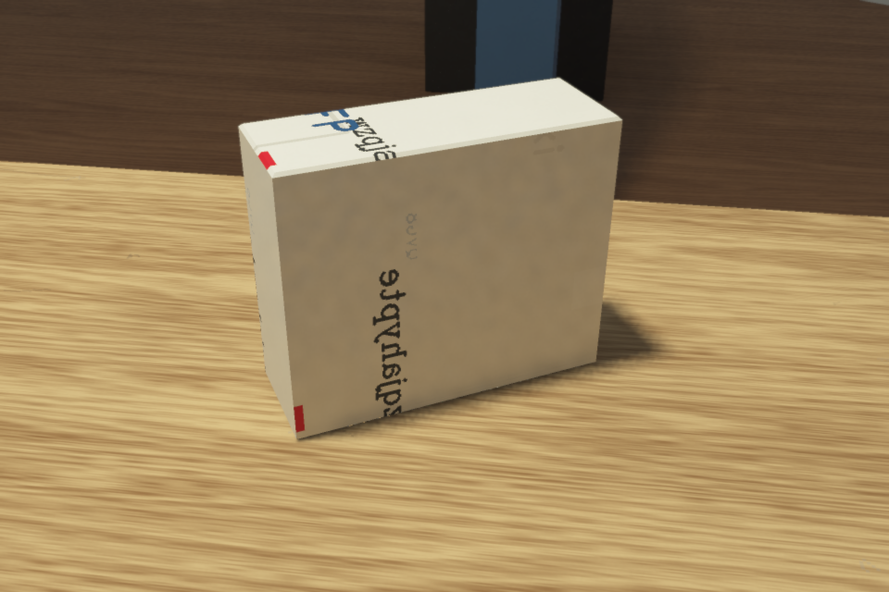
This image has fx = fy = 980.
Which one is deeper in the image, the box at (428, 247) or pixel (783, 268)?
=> pixel (783, 268)
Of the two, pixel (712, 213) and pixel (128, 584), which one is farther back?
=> pixel (712, 213)
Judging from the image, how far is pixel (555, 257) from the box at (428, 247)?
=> approximately 3.5 cm
